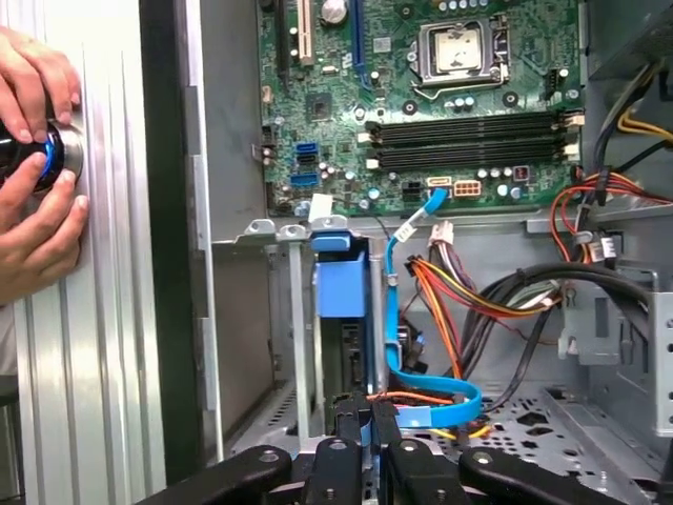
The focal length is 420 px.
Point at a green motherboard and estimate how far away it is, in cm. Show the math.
Pixel: (395, 100)
Edge pixels: (262, 107), (582, 107)
Span in pixels = 582 − 262 = 320 px
Actual span ≈ 24.8 cm
Depth = focal length × actual span ÷ span in pixels = 420 × 24.8 ÷ 320 = 32.5 cm
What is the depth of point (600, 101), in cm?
31.4
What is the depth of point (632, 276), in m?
0.250
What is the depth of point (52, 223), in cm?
36.4
